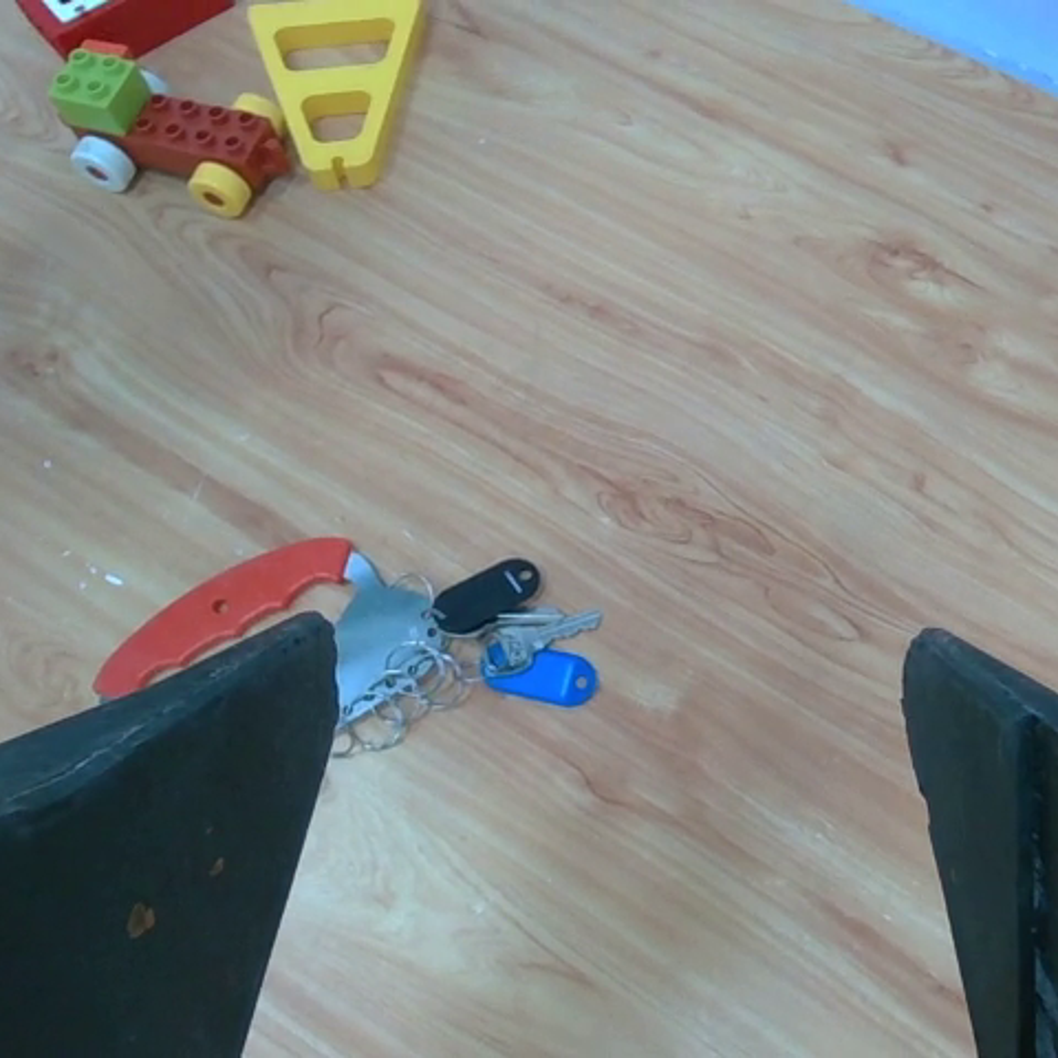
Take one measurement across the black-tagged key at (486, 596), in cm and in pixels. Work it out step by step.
Real span ≈ 4.9 cm
Edge pixels: (437, 622), (539, 570)
Span in pixels = √((539 − 437)² + (622 − 570)²) = 114 px
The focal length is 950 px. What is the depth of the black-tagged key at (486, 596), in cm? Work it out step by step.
Distance from the camera = focal length × real span / span in pixels = 950 × 4.9 / 114 = 40.8 cm
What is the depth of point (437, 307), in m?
0.469
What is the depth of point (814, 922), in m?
0.365
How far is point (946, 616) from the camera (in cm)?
41.4
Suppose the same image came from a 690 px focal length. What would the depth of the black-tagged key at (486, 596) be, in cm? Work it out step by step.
Distance from the camera = focal length × real span / span in pixels = 690 × 4.9 / 114 = 29.7 cm
